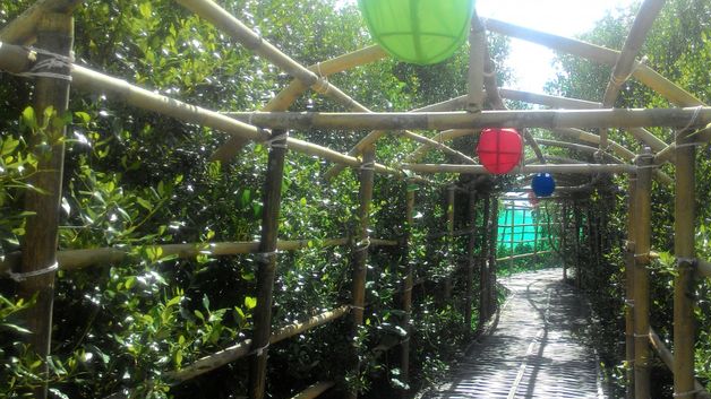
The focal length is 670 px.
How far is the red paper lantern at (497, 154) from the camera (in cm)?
419.9
